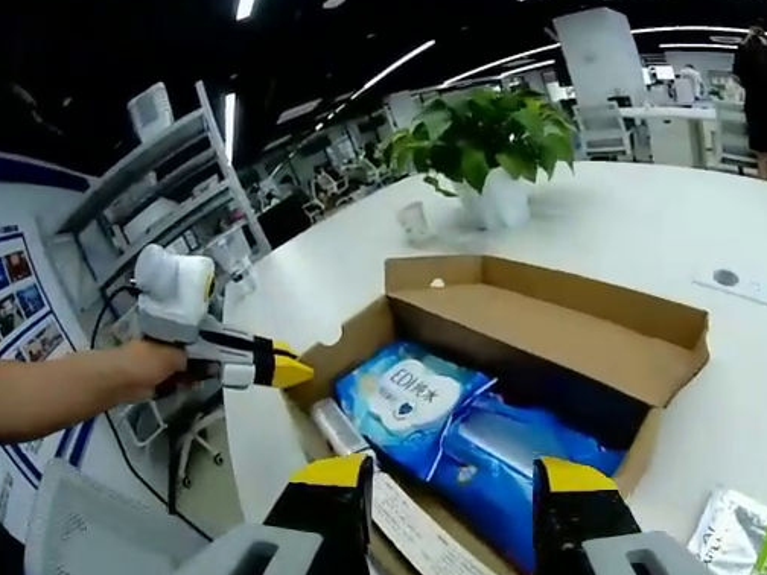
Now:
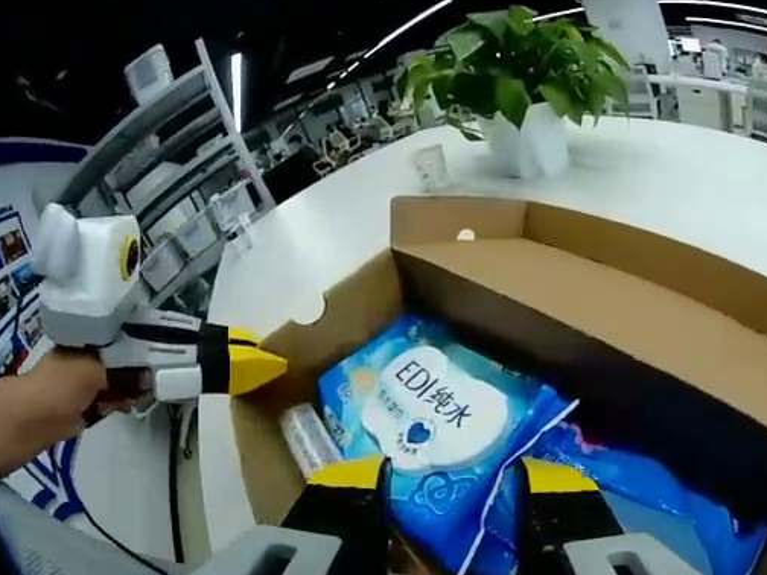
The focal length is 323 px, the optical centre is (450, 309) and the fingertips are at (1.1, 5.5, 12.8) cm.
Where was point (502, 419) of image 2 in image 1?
[456, 396]
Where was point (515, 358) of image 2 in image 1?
[464, 360]
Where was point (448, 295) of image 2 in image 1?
[424, 326]
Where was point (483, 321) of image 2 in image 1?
[447, 342]
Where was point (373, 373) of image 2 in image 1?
[375, 378]
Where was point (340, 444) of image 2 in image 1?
[353, 423]
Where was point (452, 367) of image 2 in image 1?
[427, 370]
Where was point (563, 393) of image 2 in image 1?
[490, 375]
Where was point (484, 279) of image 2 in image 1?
[449, 314]
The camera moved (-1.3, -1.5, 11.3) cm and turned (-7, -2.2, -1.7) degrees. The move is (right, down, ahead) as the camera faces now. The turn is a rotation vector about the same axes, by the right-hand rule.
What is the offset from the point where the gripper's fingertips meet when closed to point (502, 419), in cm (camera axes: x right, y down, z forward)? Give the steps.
Match in image 1: (456, 396)
Lens distortion: small
Without the rotation = (456, 396) rotated by (7, 2.2, 1.7) degrees = (466, 355)
Parallax in y = 355 - 419 = -64 px
Pixels from centre = 355 - 309 = 46 px
Depth = (focal length × move down - pixels from centre × move ahead) / parallax = (323 × (-1.5) - 46 × 11.3) / (-64) = (-484.5 - 519.8) / (-64) = -1004.3 / (-64) = 15.7 cm
Right of the camera ≈ 2.6 cm
Down from the camera ≈ 5.6 cm
Offset = (right, down, depth) - fingertips = (2.6, 5.6, 15.7) - (1.1, 5.5, 12.8) = (1.5, 0.1, 2.9) cm
Would closing now pinch that exact spot? no
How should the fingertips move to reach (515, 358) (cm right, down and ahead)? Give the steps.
Match in image 1: (464, 360)
Lens distortion: small
Without the rotation = (464, 360) rotated by (7, 2.2, 1.7) degrees = (475, 321)
Parallax in x = 475 - 515 = -40 px
Pixels from centre = 475 - 450 = 25 px
Depth = (focal length × move right - pixels from centre × move ahead) / parallax = (323 × (-1.3) - 25 × 11.3) / (-40) = (-419.9 - 282.5) / (-40) = -702.4 / (-40) = 17.6 cm
Right of the camera = (x - centre x) × depth / focal length = (515 - 450) × 17.6 / 323 = 3.5 cm
Down from the camera = (y - centre y) × depth / focal length = (358 - 309) × 17.6 / 323 = 2.7 cm
Offset = (right, down, depth) - fingertips = (3.5, 2.7, 17.6) - (1.1, 5.5, 12.8) = (2.4, -2.8, 4.8) cm
Would closing now pinch that exact spot? no
